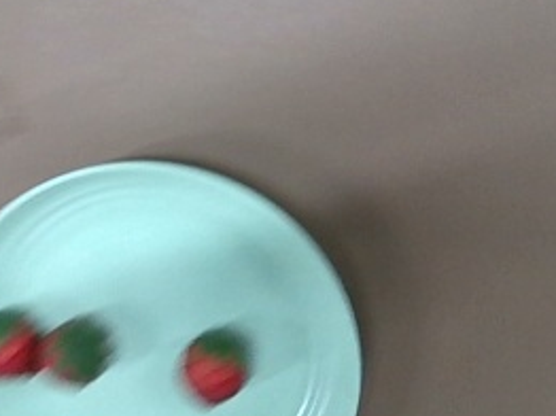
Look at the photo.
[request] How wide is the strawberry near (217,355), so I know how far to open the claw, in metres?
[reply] Roughly 0.035 metres.
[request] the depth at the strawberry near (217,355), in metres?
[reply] About 0.380 metres from the camera.
